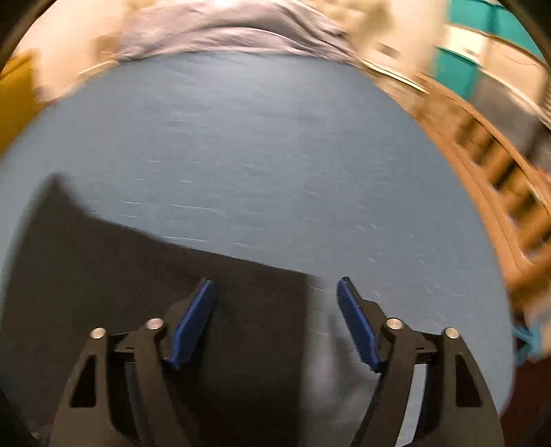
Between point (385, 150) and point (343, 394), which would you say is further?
point (385, 150)

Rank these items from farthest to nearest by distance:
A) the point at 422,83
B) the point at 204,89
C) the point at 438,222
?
the point at 422,83 > the point at 204,89 > the point at 438,222

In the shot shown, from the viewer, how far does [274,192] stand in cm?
21.4

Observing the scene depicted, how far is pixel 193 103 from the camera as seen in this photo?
0.329 m

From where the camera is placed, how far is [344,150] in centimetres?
28.1

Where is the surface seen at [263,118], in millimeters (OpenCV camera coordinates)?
(-22, -178, 308)

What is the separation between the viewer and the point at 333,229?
19.6cm

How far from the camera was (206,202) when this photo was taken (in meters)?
0.196

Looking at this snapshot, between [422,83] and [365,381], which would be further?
[422,83]

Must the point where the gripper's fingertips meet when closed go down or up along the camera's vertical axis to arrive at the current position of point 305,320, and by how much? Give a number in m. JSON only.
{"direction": "down", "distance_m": 0.029}

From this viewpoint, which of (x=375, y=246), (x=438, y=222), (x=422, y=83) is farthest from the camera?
(x=422, y=83)

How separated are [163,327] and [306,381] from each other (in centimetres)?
10.0

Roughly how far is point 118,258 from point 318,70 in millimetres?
847

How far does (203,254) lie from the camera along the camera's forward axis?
15.7cm

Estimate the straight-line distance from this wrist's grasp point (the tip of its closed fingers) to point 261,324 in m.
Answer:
0.030

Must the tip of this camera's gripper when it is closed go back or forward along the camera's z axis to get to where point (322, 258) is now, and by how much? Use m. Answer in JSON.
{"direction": "forward", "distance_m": 0.047}

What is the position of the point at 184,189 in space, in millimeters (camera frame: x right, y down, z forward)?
(-95, -41, 202)

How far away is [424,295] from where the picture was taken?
0.541 feet

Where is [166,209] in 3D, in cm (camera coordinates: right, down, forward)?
(-10.7, -1.9, 18.5)

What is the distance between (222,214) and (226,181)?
0.043 m

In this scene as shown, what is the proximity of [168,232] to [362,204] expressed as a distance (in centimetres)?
19.8

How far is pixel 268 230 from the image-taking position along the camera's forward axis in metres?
0.186

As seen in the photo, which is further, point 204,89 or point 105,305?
point 204,89

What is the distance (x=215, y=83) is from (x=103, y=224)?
0.432 metres

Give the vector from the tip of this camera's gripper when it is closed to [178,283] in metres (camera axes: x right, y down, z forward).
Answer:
(-0.070, 0.002, 0.005)

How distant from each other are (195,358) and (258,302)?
59 mm

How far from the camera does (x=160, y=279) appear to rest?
0.133 meters
